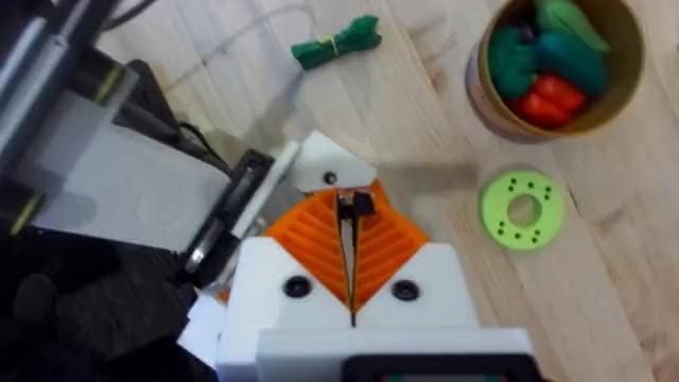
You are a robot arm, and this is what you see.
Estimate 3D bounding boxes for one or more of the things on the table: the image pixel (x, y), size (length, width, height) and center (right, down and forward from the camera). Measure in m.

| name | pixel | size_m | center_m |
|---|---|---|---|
| green cable bundle | [362, 34] | [0.096, 0.031, 0.028] | [-0.002, -0.161, 0.428] |

